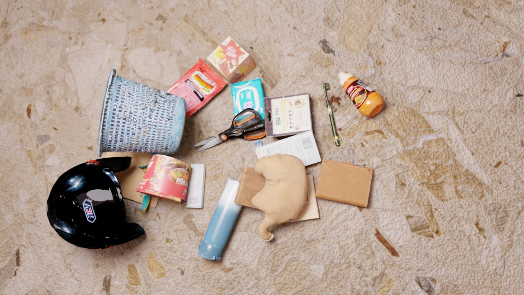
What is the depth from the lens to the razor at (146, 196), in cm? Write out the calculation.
Edges: (143, 165), (146, 209)
Physical size across the line of sight ~ 12.8 cm
Size in pixels = sqrt((146 - 143)**2 + (209 - 165)**2) = 44 px
Focal length ~ 380 px
Distance = focal length * physical size / size in pixels = 380 * 12.8 / 44 = 110.5 cm
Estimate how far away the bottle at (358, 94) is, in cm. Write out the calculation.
Edges: (339, 73), (378, 112)
Physical size across the line of sight ~ 14.7 cm
Size in pixels = sqrt((378 - 339)**2 + (112 - 73)**2) = 55 px
Distance = focal length * physical size / size in pixels = 380 * 14.7 / 55 = 101.6 cm
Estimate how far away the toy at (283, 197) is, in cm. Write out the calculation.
Edges: (272, 154), (272, 238)
Physical size across the line of sight ~ 21.0 cm
Size in pixels = 238 - 154 = 84 px
Distance = focal length * physical size / size in pixels = 380 * 21.0 / 84 = 95.0 cm
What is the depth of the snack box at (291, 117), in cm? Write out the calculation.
Edges: (264, 118), (311, 113)
Physical size across the line of sight ~ 12.8 cm
Size in pixels = sqrt((311 - 264)**2 + (118 - 113)**2) = 47 px
Distance = focal length * physical size / size in pixels = 380 * 12.8 / 47 = 103.5 cm
